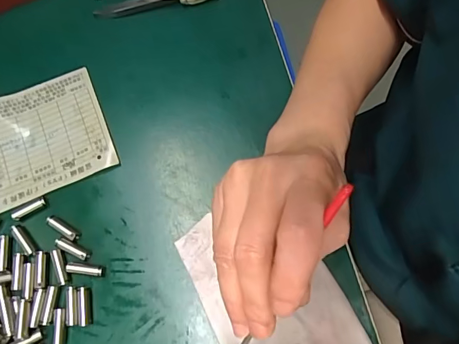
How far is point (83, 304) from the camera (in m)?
0.269
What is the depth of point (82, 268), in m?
0.276
